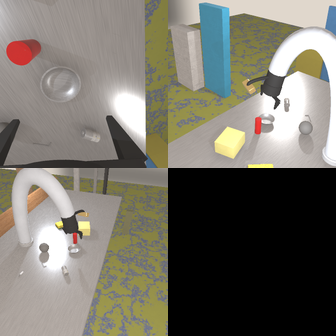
> For this image, determine the depth of the bowl @ [60, 84]. Measure in cm. Just the number.
20.3
> For this image, determine the depth of the point at [127, 100]. Measure in cm. Just the number.
27.1
> For this image, determine the depth of the cylinder @ [23, 51]. Measure in cm. Just the number.
10.5
> For this image, determine the depth of the point at [71, 46]. Measure in cm. Just the number.
18.1
> For this image, determine the depth of the point at [30, 2]. Measure in cm. Just the number.
14.0
> For this image, determine the depth of the point at [128, 62]. Measure in cm. Just the number.
22.3
> What's the camera depth reading for the point at [77, 0]? Measure in cm. Just the number.
15.4
> how far between the point at [58, 152] and the point at [127, 100]
Measure in cm. Just the number.
26.0
